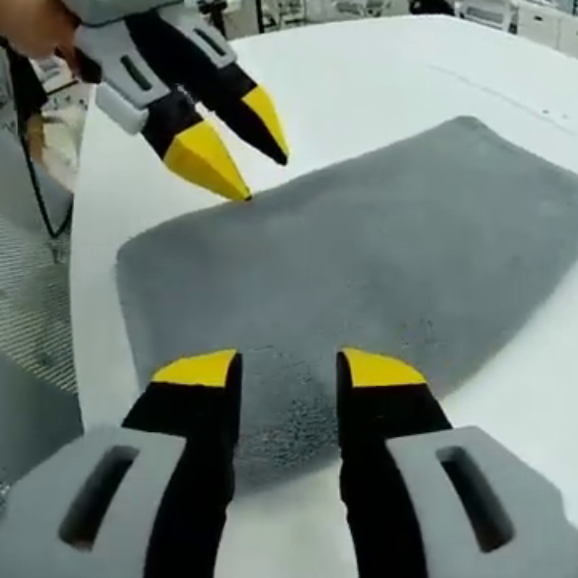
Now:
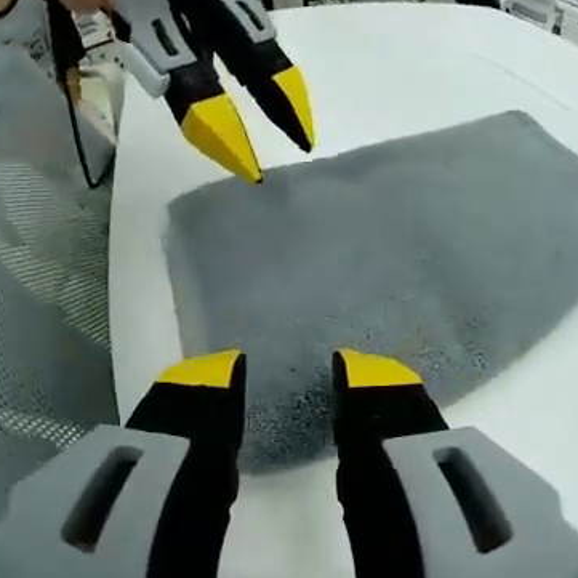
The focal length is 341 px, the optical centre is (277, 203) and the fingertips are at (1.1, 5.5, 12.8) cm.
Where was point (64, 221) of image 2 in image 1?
[28, 271]
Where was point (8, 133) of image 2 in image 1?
out of view
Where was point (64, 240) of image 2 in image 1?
[29, 289]
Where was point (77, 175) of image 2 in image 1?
[39, 225]
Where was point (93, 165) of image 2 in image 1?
[54, 215]
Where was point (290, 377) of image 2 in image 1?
[279, 387]
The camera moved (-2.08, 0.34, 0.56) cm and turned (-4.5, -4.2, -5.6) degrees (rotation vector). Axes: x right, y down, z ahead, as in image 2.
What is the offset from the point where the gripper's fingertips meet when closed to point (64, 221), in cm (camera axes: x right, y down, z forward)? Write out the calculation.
In image 1: (28, 271)
Lens distortion: too large to triangulate
Depth ≈ 21.4 cm
Right of the camera ≈ -15.6 cm
Down from the camera ≈ 1.3 cm
From the fingertips = (right, down, depth) - fingertips = (-15.6, 1.3, 21.4) - (1.1, 5.5, 12.8) = (-16.7, -4.2, 8.6) cm
Would the fingertips close on that exact spot? no
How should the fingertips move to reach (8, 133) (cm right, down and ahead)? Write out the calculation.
In image 1: out of view, so can't triangulate
Depth ≈ 19.7 cm
Right of the camera ≈ -20.7 cm
Down from the camera ≈ -5.4 cm
From the fingertips = (right, down, depth) - fingertips = (-20.7, -5.4, 19.7) - (1.1, 5.5, 12.8) = (-21.8, -10.9, 6.9) cm
Would the fingertips close on that exact spot? no
